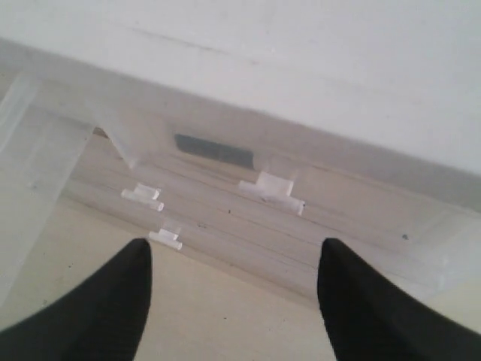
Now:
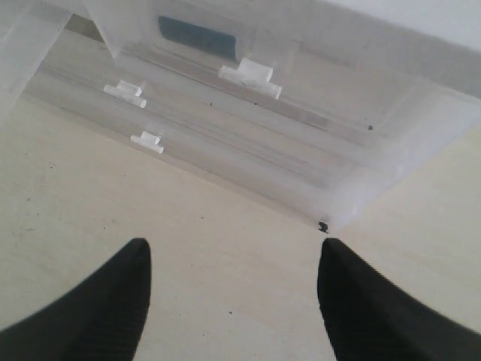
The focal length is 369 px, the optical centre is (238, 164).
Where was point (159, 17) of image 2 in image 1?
[175, 135]
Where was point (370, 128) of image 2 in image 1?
[405, 237]
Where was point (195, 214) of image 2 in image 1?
[217, 316]
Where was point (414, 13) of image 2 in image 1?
[445, 143]
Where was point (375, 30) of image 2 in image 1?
[403, 161]
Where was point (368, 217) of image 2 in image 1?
hidden
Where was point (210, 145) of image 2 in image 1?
[230, 242]
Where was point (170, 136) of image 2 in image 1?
[188, 234]
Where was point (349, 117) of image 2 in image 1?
[380, 227]
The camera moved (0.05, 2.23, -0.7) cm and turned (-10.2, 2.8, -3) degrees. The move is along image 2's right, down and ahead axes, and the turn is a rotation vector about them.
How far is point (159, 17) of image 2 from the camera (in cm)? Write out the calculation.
In image 1: (175, 135)
Lens distortion: small
With the camera's turn undone = (175, 135) rotated by (10.2, -2.8, 3) degrees = (157, 63)
Parallax in y = 63 − 17 = 46 px
Pixels from centre = 63 − 164 = -101 px
Depth = (focal length × move down − pixels from centre × move ahead) / parallax = (369 × 2.23 − (-101) × (-0.7)) / 46 = (822.87 − 70.7) / 46 = 752.17 / 46 = 16.4 cm
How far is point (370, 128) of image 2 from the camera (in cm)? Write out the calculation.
In image 1: (405, 237)
Lens distortion: small
With the camera's turn undone = (405, 237) rotated by (10.2, -2.8, 3) degrees = (378, 177)
Parallax in y = 177 − 128 = 49 px
Pixels from centre = 177 − 164 = 13 px
Depth = (focal length × move down − pixels from centre × move ahead) / parallax = (369 × 2.23 − 13 × (-0.7)) / 49 = (822.87 − (-9.1)) / 49 = 831.97 / 49 = 17.0 cm
